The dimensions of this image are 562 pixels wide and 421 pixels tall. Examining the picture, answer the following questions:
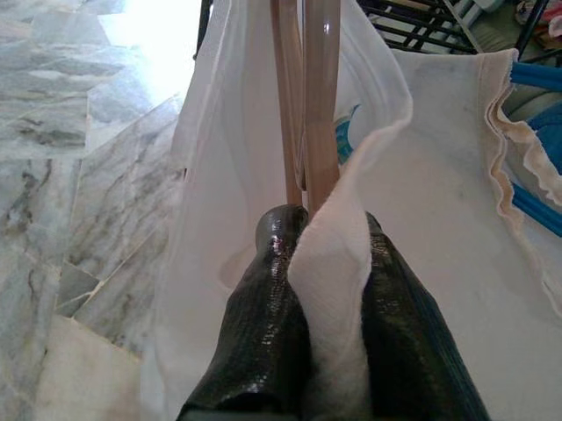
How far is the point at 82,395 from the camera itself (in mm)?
658

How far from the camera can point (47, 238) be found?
32.27 inches

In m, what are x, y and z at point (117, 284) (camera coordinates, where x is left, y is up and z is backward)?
(0.368, -0.175, -0.792)

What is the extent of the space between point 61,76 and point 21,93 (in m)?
0.14

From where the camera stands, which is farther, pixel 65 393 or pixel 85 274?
pixel 85 274

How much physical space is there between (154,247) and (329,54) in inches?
33.43

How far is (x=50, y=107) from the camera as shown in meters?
1.06

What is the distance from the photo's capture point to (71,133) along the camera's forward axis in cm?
102.3

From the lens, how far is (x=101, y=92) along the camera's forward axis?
115.7 centimetres

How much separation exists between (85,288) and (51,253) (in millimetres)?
122

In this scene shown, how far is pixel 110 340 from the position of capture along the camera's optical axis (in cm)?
72.3

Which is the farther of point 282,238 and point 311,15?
point 311,15

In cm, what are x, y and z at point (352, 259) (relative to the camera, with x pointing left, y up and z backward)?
(-1.2, -0.9, -6.0)

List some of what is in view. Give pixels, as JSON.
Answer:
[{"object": "hanger", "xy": [307, 96]}]

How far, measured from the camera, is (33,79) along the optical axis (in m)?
1.12

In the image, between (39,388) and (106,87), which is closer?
(39,388)

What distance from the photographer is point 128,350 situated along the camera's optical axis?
2.361ft

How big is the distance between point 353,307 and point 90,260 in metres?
0.88
